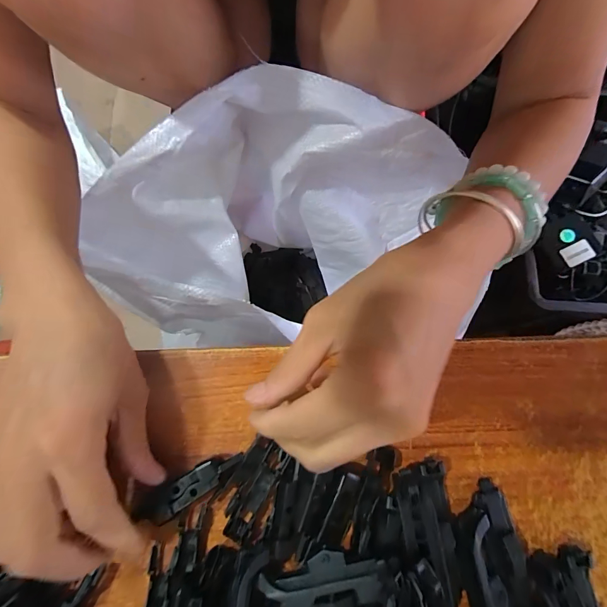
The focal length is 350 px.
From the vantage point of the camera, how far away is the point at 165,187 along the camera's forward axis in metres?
0.31

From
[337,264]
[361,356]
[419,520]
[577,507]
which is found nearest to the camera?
[361,356]

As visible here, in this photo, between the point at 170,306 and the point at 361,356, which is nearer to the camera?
the point at 361,356

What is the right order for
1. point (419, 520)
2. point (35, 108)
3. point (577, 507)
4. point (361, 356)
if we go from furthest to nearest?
point (35, 108) > point (577, 507) > point (419, 520) > point (361, 356)

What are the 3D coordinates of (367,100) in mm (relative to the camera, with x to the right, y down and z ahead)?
(46, -144, 252)

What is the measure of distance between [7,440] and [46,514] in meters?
0.04

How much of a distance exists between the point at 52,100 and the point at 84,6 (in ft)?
0.50

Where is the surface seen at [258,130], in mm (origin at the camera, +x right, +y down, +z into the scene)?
(-43, -165, 340)

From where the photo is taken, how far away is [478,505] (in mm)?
205

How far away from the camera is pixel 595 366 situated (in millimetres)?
229

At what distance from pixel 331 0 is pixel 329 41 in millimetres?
20

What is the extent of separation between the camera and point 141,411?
0.636 feet

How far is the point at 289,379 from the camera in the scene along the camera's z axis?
6.37 inches

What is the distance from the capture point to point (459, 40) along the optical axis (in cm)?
17.1

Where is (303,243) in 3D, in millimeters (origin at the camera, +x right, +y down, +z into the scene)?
(0, -71, 423)

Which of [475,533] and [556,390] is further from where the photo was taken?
[556,390]

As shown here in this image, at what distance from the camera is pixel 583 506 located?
211mm

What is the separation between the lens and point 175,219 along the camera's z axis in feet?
1.07

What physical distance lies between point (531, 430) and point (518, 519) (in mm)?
52

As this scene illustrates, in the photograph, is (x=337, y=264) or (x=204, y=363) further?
(x=337, y=264)

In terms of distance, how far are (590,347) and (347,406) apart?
0.20 meters

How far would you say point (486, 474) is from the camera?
214 millimetres

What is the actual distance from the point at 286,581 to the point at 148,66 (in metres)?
0.32
